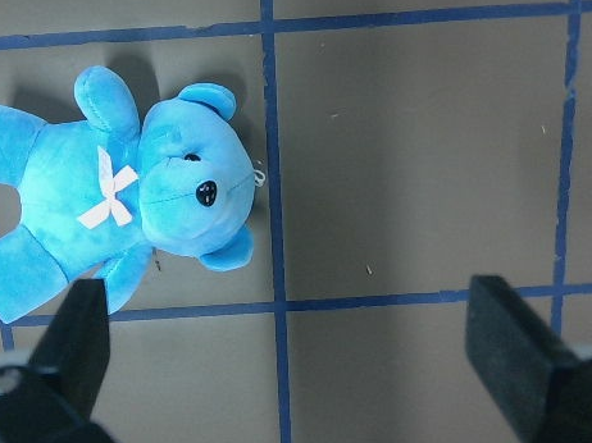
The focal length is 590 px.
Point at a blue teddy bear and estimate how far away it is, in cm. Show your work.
Pixel: (112, 191)
Opposite edges: (92, 67), (127, 300)
Size in the image = √((127 − 92)² + (300 − 67)²) = 236 px
True size ≈ 17.0 cm
Depth = focal length × true size ÷ size in the image = 590 × 17.0 ÷ 236 = 42.5 cm
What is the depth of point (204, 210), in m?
0.406
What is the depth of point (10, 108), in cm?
43.7
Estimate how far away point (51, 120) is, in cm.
47.1
